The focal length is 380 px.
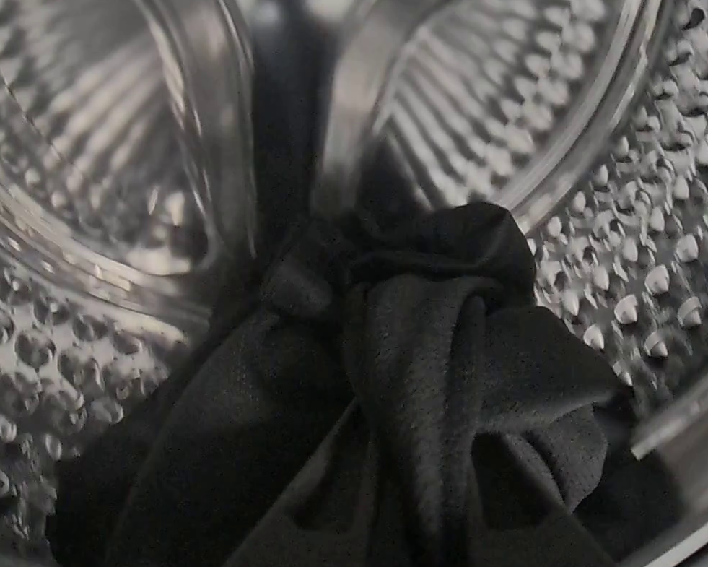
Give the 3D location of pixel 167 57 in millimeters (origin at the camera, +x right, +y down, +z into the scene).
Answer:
(-93, -101, 150)

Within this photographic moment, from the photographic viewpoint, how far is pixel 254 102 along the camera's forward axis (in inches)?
6.55

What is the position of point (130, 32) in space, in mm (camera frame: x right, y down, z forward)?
(-111, -111, 140)

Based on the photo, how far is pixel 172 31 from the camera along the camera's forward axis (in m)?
0.140

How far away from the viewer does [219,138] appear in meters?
0.177

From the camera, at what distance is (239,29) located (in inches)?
5.54

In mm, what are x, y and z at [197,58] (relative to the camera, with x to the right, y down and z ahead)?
(-77, -100, 150)

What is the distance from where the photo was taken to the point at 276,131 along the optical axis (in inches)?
6.95

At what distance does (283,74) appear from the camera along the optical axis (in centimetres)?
15.9

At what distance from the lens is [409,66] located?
0.171 meters

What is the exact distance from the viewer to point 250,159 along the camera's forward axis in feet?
0.604

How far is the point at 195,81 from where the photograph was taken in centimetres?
15.9
